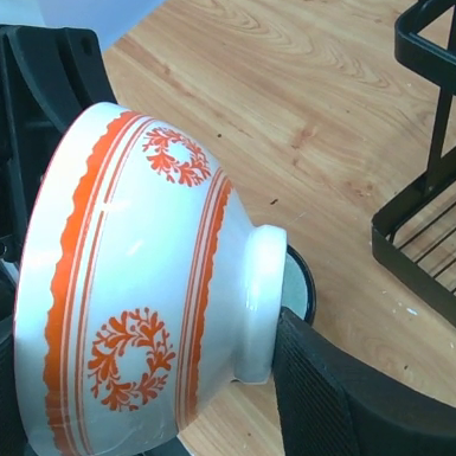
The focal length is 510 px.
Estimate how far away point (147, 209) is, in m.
0.121
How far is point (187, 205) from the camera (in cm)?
12.6
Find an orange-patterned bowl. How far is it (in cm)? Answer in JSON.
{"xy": [152, 269], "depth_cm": 11.7}
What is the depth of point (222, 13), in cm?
65.4
